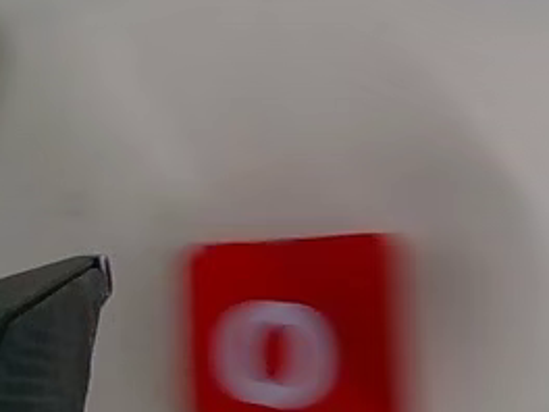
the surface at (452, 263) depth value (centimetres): 12
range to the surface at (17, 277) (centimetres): 10
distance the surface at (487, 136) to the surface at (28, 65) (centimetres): 8
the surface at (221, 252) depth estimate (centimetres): 12
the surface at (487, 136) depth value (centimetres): 13
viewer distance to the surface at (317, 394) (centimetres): 11
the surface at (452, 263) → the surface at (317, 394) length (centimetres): 3
